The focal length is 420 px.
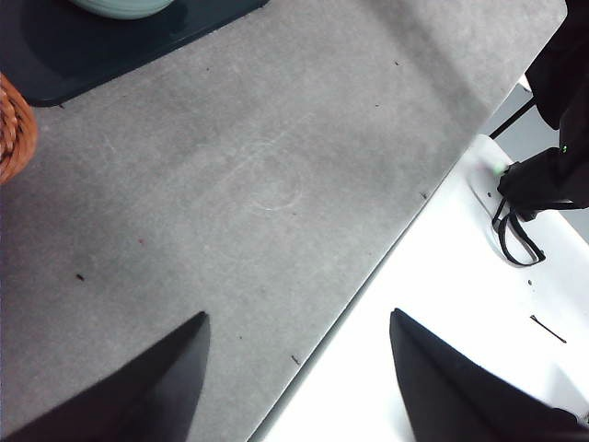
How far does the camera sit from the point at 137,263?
0.285 meters

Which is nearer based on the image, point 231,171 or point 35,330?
point 35,330

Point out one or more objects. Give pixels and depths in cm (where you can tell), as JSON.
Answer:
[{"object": "bowl", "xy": [121, 8]}, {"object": "tray", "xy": [55, 47], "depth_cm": 30.0}, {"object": "basket", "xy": [11, 129], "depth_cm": 21.7}]

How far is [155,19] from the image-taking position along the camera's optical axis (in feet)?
1.137

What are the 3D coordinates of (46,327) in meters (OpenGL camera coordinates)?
(-0.152, -0.063, -0.250)

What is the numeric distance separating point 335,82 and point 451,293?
24.0 centimetres

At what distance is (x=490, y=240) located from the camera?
46.1cm

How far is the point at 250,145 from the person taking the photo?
1.170ft

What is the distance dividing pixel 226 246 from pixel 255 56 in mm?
186

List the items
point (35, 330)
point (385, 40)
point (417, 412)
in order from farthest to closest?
point (385, 40) > point (35, 330) > point (417, 412)

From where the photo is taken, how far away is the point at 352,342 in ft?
1.128

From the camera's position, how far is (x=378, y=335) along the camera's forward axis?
35.7 cm

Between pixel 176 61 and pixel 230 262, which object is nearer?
pixel 230 262

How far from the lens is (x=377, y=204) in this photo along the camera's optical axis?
15.81 inches

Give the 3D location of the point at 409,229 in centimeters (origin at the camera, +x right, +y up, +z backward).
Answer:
(10.7, -0.8, -41.2)

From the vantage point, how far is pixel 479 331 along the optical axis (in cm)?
41.1

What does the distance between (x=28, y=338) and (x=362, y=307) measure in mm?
241

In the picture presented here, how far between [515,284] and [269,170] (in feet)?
0.985
